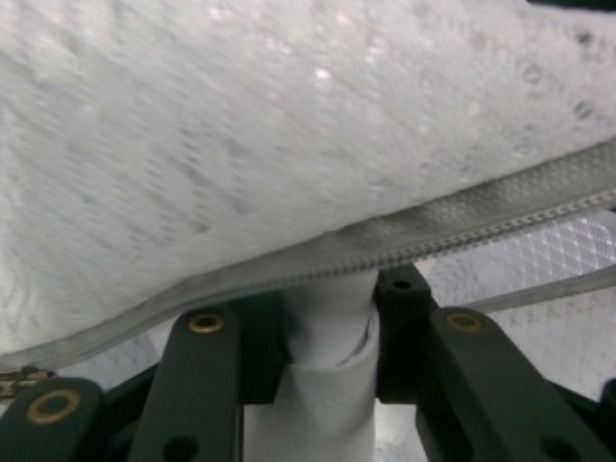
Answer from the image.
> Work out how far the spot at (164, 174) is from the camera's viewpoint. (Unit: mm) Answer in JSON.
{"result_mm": 63}
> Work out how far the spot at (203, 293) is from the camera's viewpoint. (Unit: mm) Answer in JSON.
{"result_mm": 72}
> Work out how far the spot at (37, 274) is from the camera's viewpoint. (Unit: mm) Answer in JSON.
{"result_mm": 76}
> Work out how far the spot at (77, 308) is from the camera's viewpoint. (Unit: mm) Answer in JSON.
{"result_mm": 79}
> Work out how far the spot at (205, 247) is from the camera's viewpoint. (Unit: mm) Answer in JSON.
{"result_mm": 68}
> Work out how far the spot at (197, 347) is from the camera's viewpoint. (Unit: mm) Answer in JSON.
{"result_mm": 63}
